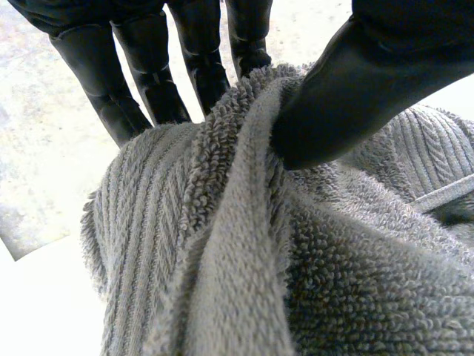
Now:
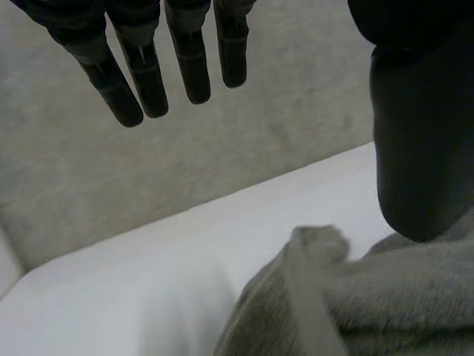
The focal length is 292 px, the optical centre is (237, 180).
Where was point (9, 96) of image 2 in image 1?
out of view
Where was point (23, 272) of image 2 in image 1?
[15, 259]
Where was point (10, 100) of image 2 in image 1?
out of view
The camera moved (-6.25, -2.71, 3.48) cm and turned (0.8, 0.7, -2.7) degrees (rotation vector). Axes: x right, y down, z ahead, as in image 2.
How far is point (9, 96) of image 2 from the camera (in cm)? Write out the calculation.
In image 1: out of view, so can't triangulate
Depth by eye: about 52.0 cm
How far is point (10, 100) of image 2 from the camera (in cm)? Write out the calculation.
In image 1: out of view, so can't triangulate
Depth by eye: about 52.1 cm
